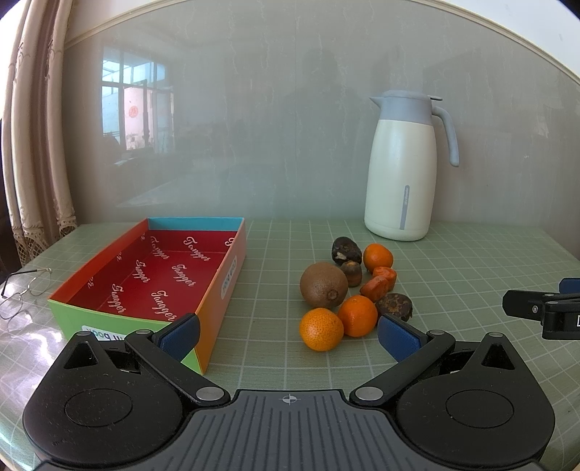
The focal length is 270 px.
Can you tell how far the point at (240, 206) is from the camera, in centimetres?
60.2 cm.
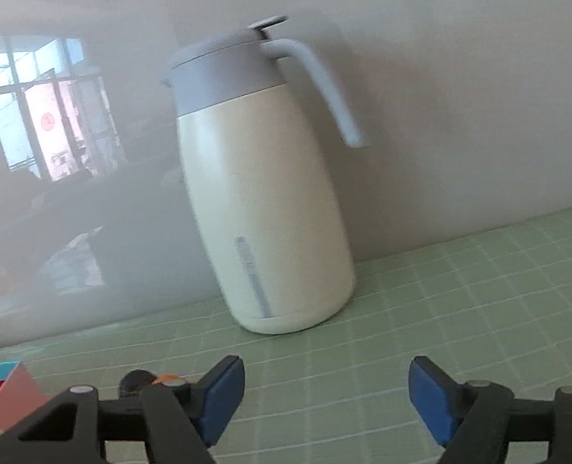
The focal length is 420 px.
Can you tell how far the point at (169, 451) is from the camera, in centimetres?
6.4 cm.
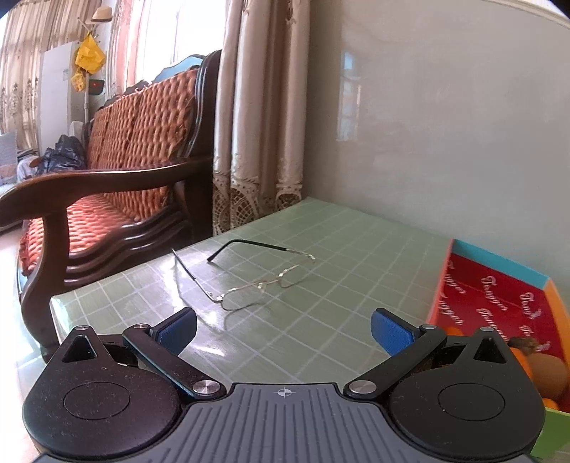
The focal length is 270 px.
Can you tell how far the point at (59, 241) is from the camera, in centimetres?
42.3 cm.
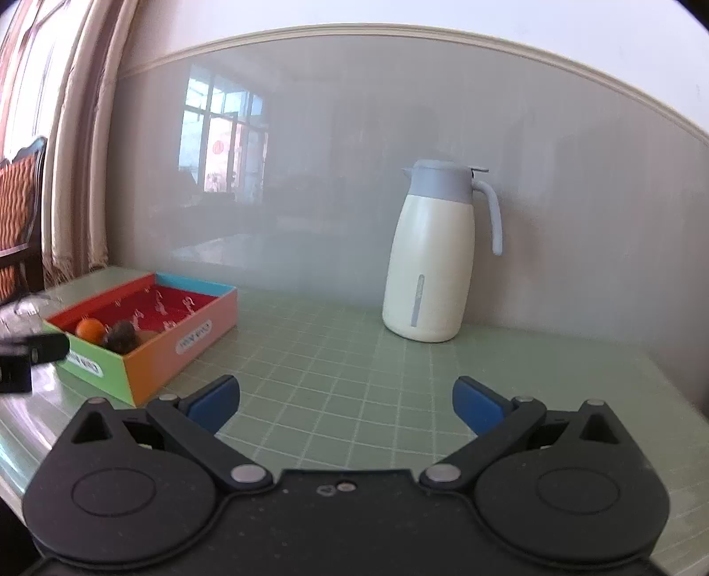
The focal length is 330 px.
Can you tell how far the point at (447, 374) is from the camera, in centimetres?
41.7 cm.
